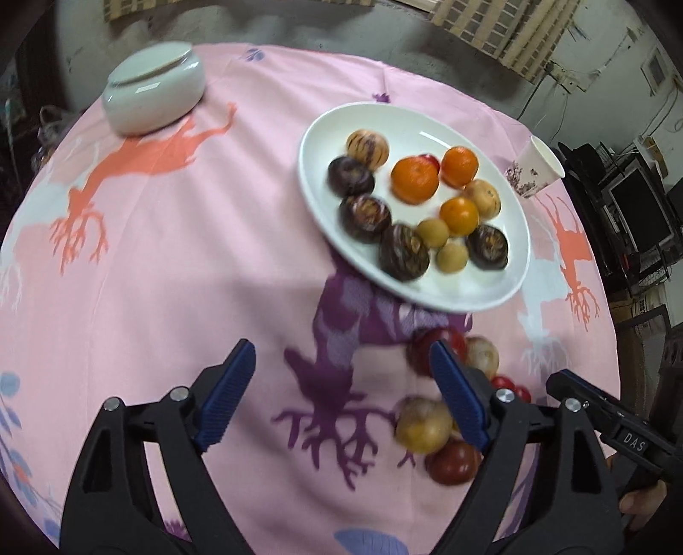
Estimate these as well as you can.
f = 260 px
Which is the far one, point (426,407) or point (467,73)?
[A] point (467,73)
[B] point (426,407)
[A] point (467,73)
camera to point (396,334) distance pls
[A] 12 cm
[B] 19 cm
[B] 19 cm
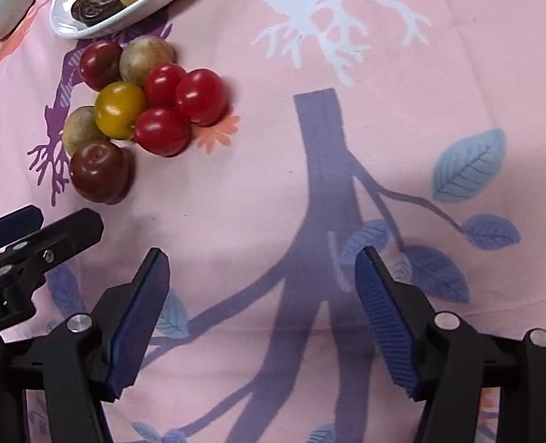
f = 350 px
Which is the far one, point (510,222) or point (38,325)?
[A] point (510,222)
[B] point (38,325)
[B] point (38,325)
camera to point (183,46) distance pls
[A] 89 cm
[B] 44 cm
[C] 22 cm
[C] 22 cm
